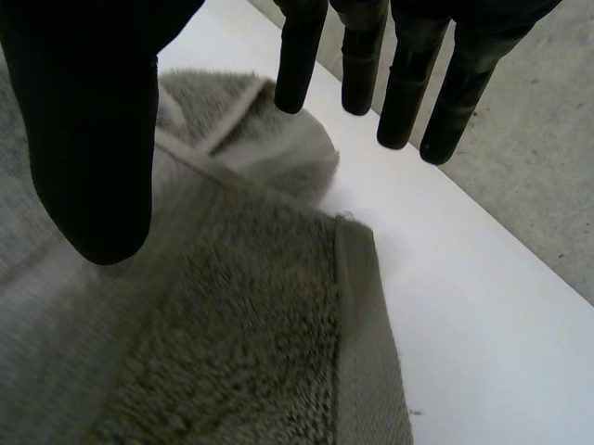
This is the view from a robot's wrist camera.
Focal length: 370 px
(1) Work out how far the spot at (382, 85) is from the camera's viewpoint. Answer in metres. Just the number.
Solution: 0.509
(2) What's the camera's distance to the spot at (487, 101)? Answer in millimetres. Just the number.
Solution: 436
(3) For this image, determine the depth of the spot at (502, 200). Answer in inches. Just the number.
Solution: 17.6
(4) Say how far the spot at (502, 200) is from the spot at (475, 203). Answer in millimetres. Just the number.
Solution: 37
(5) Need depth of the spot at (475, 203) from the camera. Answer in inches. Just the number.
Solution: 17.3
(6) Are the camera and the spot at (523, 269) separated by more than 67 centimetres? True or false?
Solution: False.
